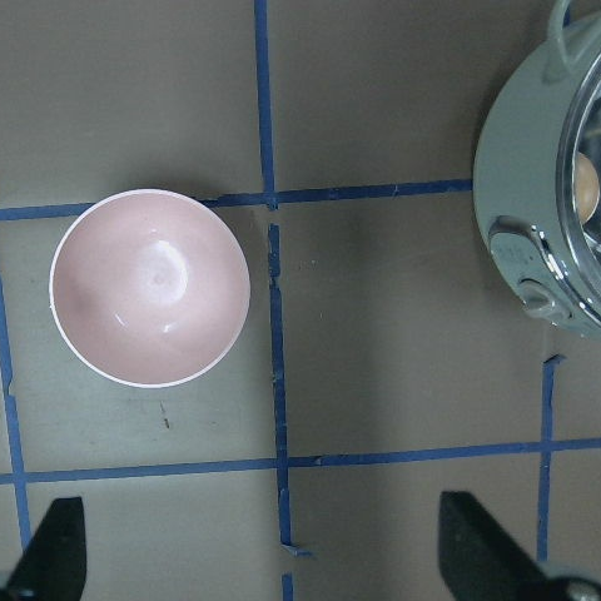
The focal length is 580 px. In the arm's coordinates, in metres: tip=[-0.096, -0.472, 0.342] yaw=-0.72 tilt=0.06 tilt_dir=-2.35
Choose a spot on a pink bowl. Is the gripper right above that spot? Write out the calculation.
Pink bowl: pixel (152, 287)
Where the gripper would land: (229, 313)
Error right in the image ≈ -0.064 m
Error up in the image ≈ 0.017 m
Image right, in the arm's axes = (cos(yaw), sin(yaw)) = (cos(-0.72), sin(-0.72)) = (0.752, -0.659)
Image up, in the arm's axes = (-sin(yaw), cos(yaw)) = (0.659, 0.752)
Move = error right · image right + error up · image up = -0.064 · (0.752, -0.659) + 0.017 · (0.659, 0.752) = (-0.037, 0.055) m
Goal = tip + move = (-0.096, -0.472) + (-0.037, 0.055) = (-0.133, -0.417) m
Length of the move = √((-0.037)² + 0.055²) = 0.066 m
Lined up (within 0.02 m)? 0.066 ≥ 0.02, so no
